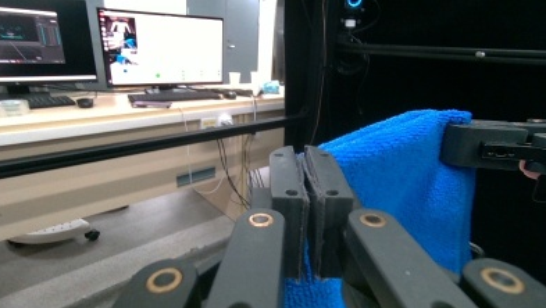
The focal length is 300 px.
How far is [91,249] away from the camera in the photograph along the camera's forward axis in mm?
1500

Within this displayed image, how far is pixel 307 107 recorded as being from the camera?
4.603 ft

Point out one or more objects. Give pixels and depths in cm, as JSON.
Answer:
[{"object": "blue towel", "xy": [398, 176], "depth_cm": 17.0}]

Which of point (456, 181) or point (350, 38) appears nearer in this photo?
point (456, 181)

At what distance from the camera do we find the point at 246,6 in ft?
14.937

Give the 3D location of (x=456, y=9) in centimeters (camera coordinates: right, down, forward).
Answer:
(62.7, -49.6, 103.4)

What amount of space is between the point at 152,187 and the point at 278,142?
765mm

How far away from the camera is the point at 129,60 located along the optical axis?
1469mm

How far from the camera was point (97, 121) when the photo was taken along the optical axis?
111.9 centimetres

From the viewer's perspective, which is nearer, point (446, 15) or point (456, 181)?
point (456, 181)

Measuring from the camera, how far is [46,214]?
1126 mm

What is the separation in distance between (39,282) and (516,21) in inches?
80.06

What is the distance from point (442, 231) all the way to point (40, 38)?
1.623 meters

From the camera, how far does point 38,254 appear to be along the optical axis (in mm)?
1445

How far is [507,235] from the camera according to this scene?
1.014 m

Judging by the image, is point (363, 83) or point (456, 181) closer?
point (456, 181)

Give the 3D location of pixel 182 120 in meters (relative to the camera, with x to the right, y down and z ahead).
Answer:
(-0.400, -0.150, 1.330)

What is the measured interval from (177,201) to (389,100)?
4.754 ft
